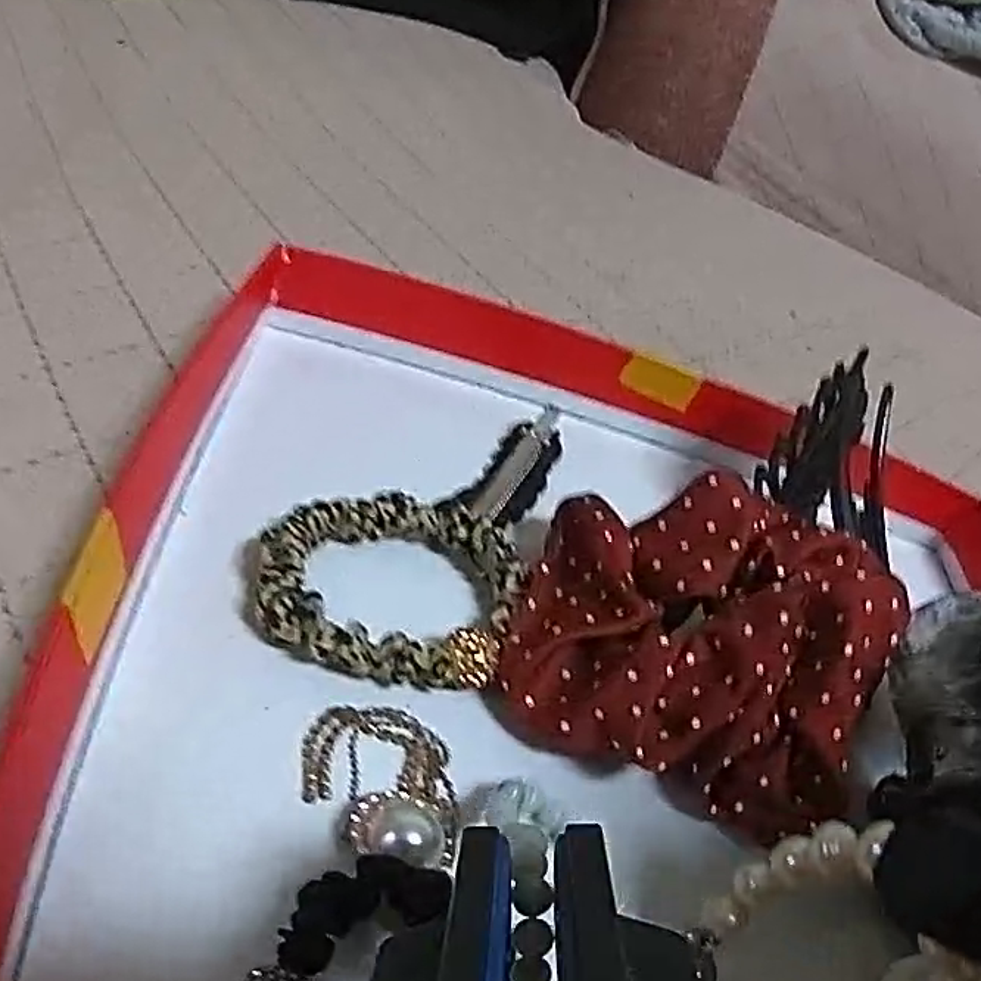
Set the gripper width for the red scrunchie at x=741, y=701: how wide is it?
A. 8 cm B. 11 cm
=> A.
